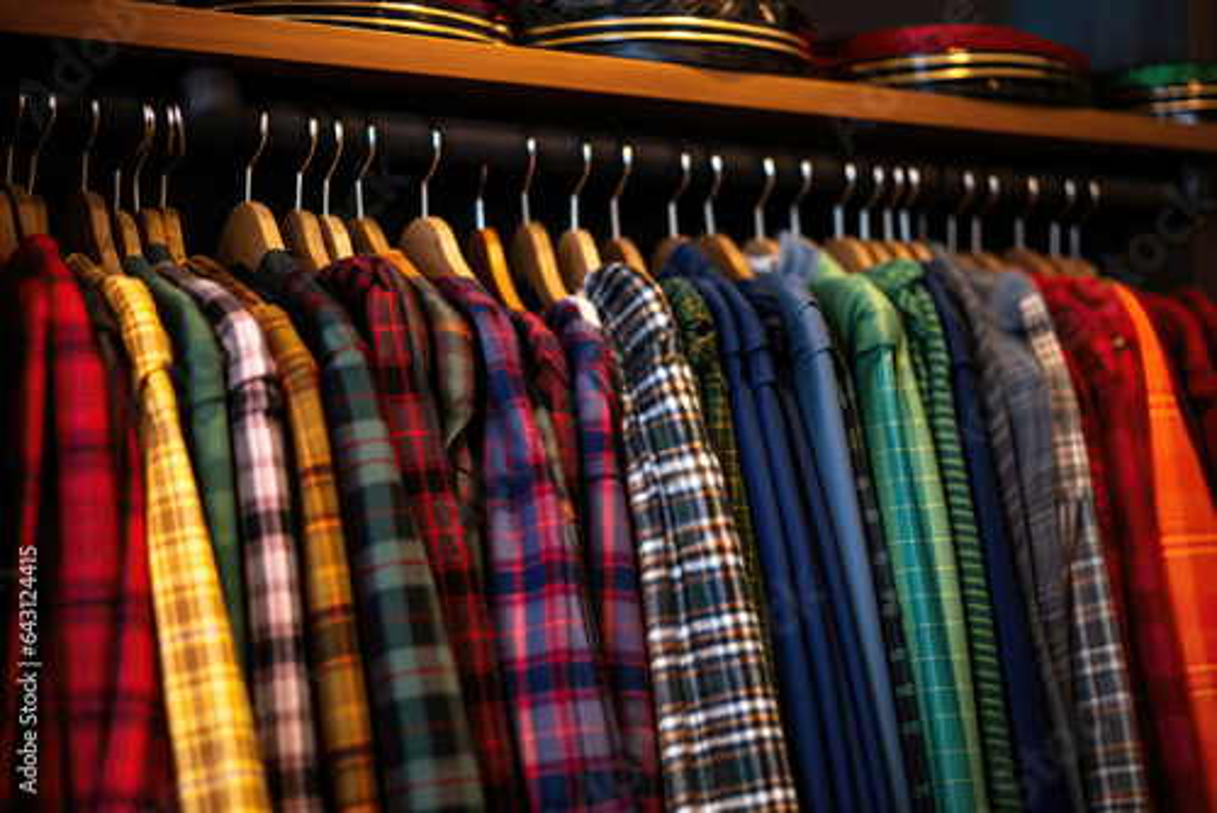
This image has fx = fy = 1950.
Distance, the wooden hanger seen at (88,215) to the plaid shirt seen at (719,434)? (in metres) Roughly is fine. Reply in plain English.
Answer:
Straight line: 0.7 meters.
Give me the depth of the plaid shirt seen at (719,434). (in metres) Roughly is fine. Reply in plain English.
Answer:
The camera is 1.9 meters from the plaid shirt seen at (719,434).
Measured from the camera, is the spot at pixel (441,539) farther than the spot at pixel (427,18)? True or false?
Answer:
False.
